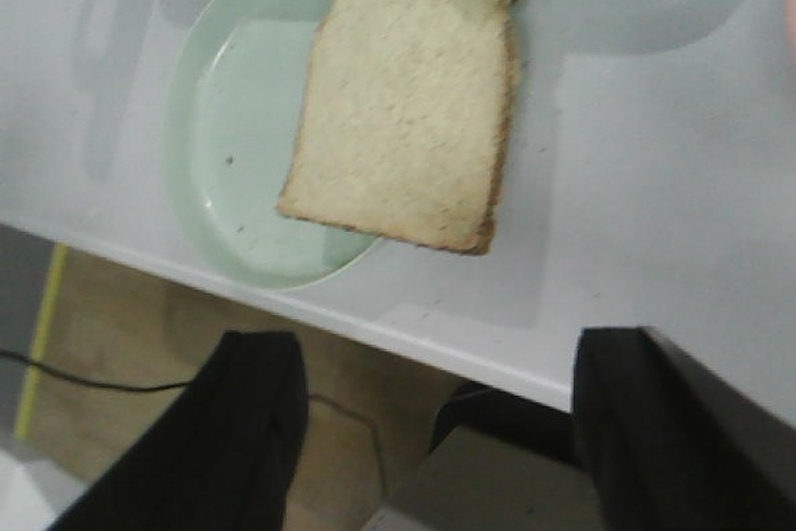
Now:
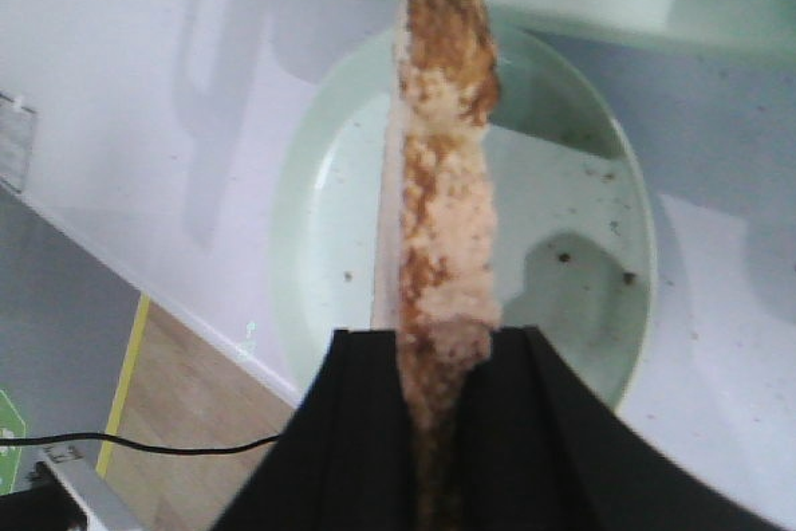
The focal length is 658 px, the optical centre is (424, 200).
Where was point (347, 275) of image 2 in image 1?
[229, 160]
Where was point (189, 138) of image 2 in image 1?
[89, 96]
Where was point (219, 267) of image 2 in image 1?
[120, 193]
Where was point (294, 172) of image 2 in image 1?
[181, 87]
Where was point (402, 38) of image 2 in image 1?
moved
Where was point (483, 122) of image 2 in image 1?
moved
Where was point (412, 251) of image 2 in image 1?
moved
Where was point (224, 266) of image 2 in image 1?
[124, 191]
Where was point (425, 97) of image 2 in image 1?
moved
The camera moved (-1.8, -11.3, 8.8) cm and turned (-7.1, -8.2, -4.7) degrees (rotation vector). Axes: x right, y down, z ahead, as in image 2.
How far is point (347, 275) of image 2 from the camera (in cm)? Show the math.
In image 1: (229, 160)
Lens distortion: small
Without the rotation = (229, 160) rotated by (7.1, 8.2, 4.7) degrees = (333, 68)
Shift in y = 68 - 275 = -207 px
Pixels from centre = 68 - 200 = -132 px
Depth = (focal length * move down - pixels from centre * move ahead) / shift = (658 * (-11.3) - (-132) * 8.8) / (-207) = (-7435.4 - (-1161.6)) / (-207) = -6273.8 / (-207) = 30.3 cm
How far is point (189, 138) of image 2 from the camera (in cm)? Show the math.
In image 1: (89, 96)
Lens distortion: small
Without the rotation = (89, 96) rotated by (7.1, 8.2, 4.7) degrees = (205, -4)
Shift in y = -4 - 138 = -142 px
Pixels from centre = -4 - 200 = -204 px
Depth = (focal length * move down - pixels from centre * move ahead) / shift = (658 * (-11.3) - (-204) * 8.8) / (-142) = (-7435.4 - (-1795.2)) / (-142) = -5640.2 / (-142) = 39.7 cm
